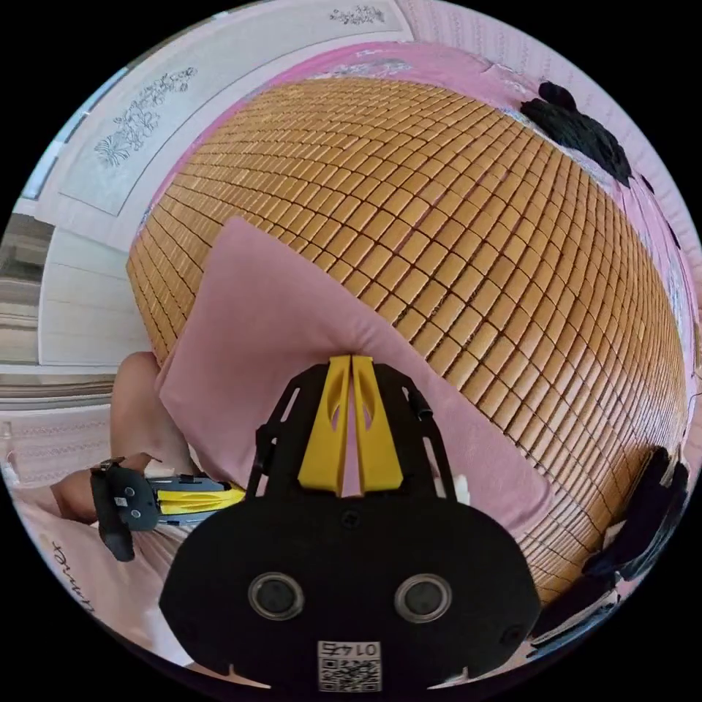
[request] what depth is the point at (x=416, y=302) at
[reply] approximately 18.1 cm
[request] If you stretched a string from the point at (x=441, y=191) straight to the point at (x=447, y=270), how long would it be?
[reply] approximately 9.8 cm
[request] Any idea how far the point at (x=448, y=194) is from the point at (x=461, y=375)?
[reply] approximately 19.4 cm
